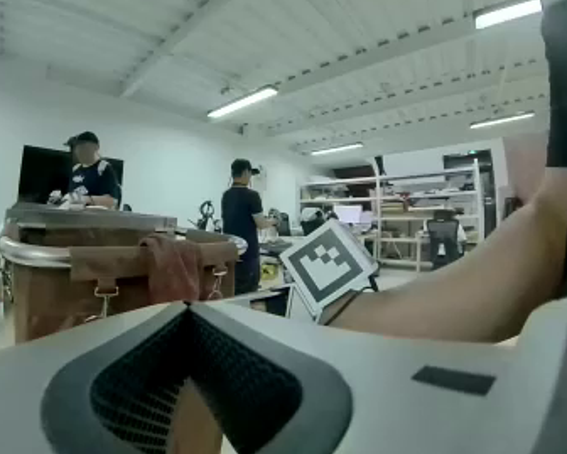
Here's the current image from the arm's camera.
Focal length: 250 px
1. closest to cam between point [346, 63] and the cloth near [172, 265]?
The cloth near [172, 265]
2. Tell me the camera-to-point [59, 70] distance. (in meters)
2.01m
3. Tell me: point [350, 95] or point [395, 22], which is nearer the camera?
Point [395, 22]
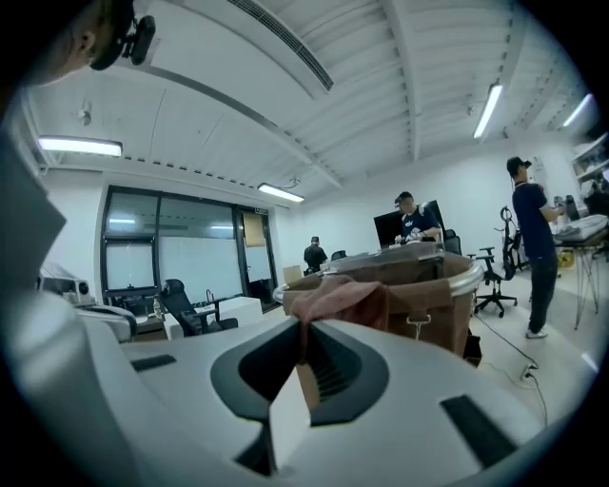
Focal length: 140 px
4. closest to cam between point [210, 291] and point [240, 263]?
Point [210, 291]
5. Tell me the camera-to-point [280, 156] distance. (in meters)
2.32m
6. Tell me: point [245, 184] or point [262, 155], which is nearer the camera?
Point [262, 155]
